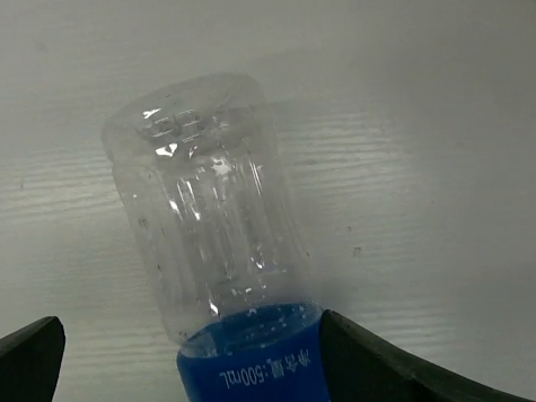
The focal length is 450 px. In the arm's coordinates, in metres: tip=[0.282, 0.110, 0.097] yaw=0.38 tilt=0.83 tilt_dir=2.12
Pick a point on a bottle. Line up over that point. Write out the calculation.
Bottle: at (227, 276)
Spot straight below the gripper: (220, 299)
Error right in the image ≈ 0.003 m
Error up in the image ≈ 0.011 m
Image right, in the arm's axes = (cos(yaw), sin(yaw)) = (cos(0.38), sin(0.38)) = (0.929, 0.371)
Image up, in the arm's axes = (-sin(yaw), cos(yaw)) = (-0.371, 0.929)
Move = error right × image right + error up × image up = 0.003 × (0.929, 0.371) + 0.011 × (-0.371, 0.929) = (-0.001, 0.011) m
Goal = tip + move = (0.282, 0.110) + (-0.001, 0.011) = (0.281, 0.121) m
Length of the move = √((-0.001)² + 0.011²) = 0.011 m
Lined up before the move (within 0.02 m)? 0.011 < 0.02, so yes
